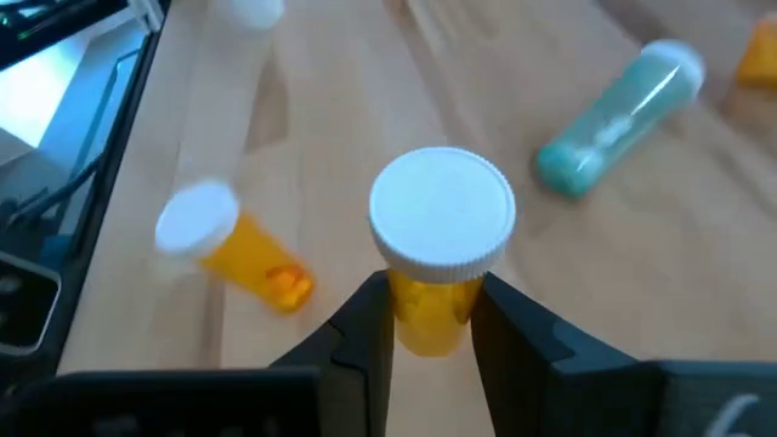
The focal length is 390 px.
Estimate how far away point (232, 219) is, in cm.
12.2
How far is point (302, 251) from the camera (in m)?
0.177
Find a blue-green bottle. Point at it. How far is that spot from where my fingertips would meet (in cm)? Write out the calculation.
Where the fingertips would meet: pixel (433, 285), depth: about 10.9 cm
Blue-green bottle: pixel (657, 86), depth: about 14.2 cm
Ahead = object depth - fingertip depth = 14.2 - 10.9 = 3.3 cm
Right of the fingertips: about 8.5 cm
Down from the fingertips: about -6.7 cm
Total distance = sqrt(ahead^2 + right^2 + down^2) = sqrt(3.3^2 + 8.5^2 + (-6.7)^2) = 11.3 cm
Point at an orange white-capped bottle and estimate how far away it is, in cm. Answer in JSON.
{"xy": [209, 232], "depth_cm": 11.7}
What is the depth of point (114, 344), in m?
0.184
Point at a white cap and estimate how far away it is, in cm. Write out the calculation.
Pixel: (441, 194)
Opposite edges: (369, 215), (515, 215)
Apparent size = 515 - 369 = 146 px
Actual size: about 2.5 cm
Distance = focal length * actual size / apparent size = 390 * 2.5 / 146 = 6.7 cm
